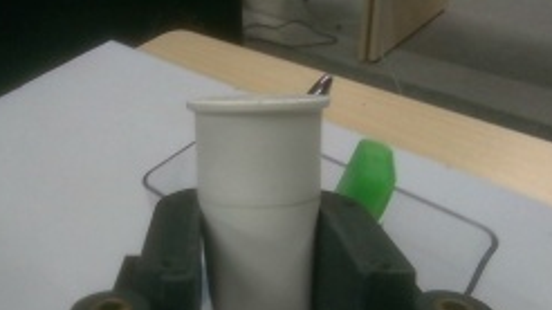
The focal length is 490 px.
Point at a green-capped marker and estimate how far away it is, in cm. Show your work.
Pixel: (366, 183)
Edges: (349, 166), (393, 188)
Apparent span = sqrt((393 - 349)^2 + (188 - 166)^2) = 49 px
Actual span: about 1.7 cm
Distance = focal length * actual span / apparent span = 490 * 1.7 / 49 = 17.0 cm
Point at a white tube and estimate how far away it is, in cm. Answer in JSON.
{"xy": [256, 131], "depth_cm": 8.0}
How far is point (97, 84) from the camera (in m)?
0.490
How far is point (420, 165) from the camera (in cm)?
34.8
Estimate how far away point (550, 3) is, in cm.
197.1
